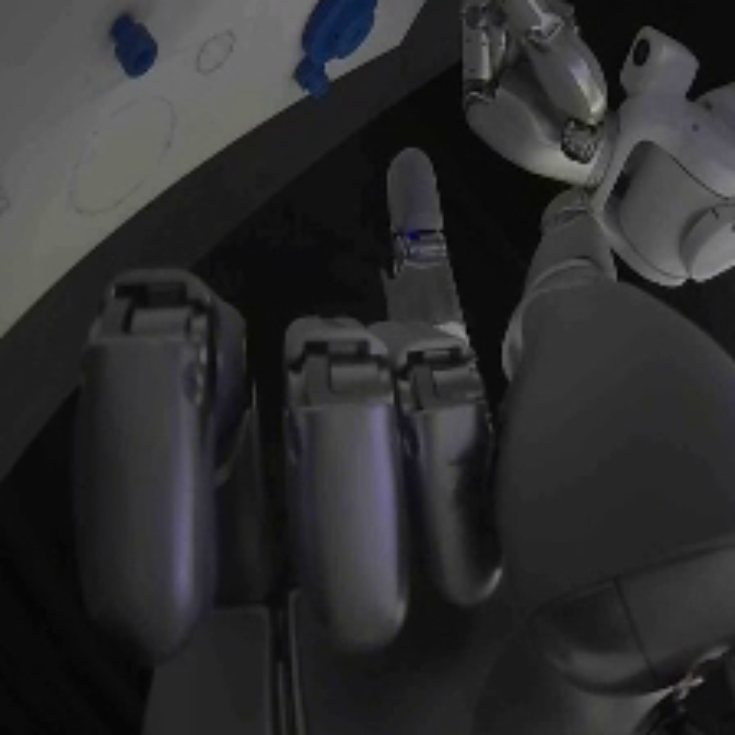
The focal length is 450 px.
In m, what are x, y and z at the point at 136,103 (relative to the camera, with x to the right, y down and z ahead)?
(-0.114, -0.090, 0.183)

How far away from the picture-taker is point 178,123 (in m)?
0.225

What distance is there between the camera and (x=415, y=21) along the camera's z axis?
0.388m

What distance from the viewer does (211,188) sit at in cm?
33.1

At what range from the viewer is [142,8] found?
12.8 centimetres

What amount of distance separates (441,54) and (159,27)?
51.4 centimetres

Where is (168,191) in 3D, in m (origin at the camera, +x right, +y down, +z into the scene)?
(-0.136, -0.086, 0.278)

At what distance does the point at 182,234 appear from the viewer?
0.343 meters

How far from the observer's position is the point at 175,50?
6.39 inches

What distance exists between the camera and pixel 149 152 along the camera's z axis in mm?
221

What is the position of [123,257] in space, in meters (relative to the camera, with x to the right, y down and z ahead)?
(-0.171, -0.052, 0.287)

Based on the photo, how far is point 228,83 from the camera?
234mm

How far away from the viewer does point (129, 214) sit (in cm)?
24.8
